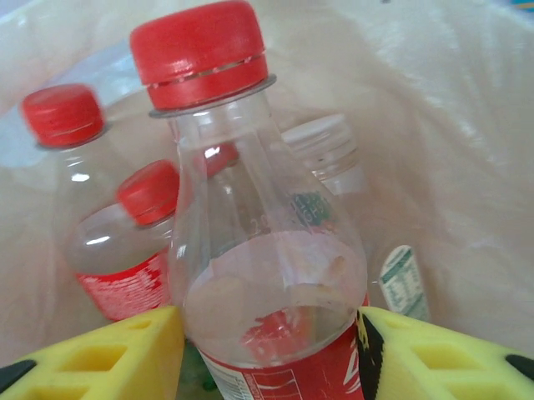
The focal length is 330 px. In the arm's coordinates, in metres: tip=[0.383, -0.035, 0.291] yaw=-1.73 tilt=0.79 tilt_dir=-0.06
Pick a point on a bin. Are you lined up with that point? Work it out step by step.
Bin: at (450, 125)
Going straight down, the gripper lands at: (268, 324)
Offset right in the image ≈ 0.066 m
Offset up in the image ≈ 0.066 m
Image right, in the arm's axes = (cos(yaw), sin(yaw)) = (cos(-1.73), sin(-1.73)) = (-0.159, -0.987)
Image up, in the arm's axes = (-sin(yaw), cos(yaw)) = (0.987, -0.159)
Move = offset right * image right + offset up * image up = 0.066 * (-0.159, -0.987) + 0.066 * (0.987, -0.159) = (0.055, -0.076) m
Goal = tip + move = (0.383, -0.035) + (0.055, -0.076) = (0.438, -0.111) m
Length of the move = sqrt(0.055^2 + (-0.076)^2) = 0.094 m
Lined up (within 0.02 m)? 0.094 >= 0.02, so no
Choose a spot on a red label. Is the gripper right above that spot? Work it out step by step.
Red label: at (321, 372)
Going straight down, the gripper lands at: (268, 324)
Offset right in the image ≈ 0.014 m
Offset up in the image ≈ -0.012 m
Image right, in the arm's axes = (cos(yaw), sin(yaw)) = (cos(-1.73), sin(-1.73)) = (-0.159, -0.987)
Image up, in the arm's axes = (-sin(yaw), cos(yaw)) = (0.987, -0.159)
Move = offset right * image right + offset up * image up = 0.014 * (-0.159, -0.987) + (-0.012) * (0.987, -0.159) = (-0.014, -0.012) m
Goal = tip + move = (0.383, -0.035) + (-0.014, -0.012) = (0.369, -0.047) m
Length of the move = sqrt((-0.014)^2 + (-0.012)^2) = 0.018 m
Lined up (within 0.02 m)? 0.018 < 0.02, so yes
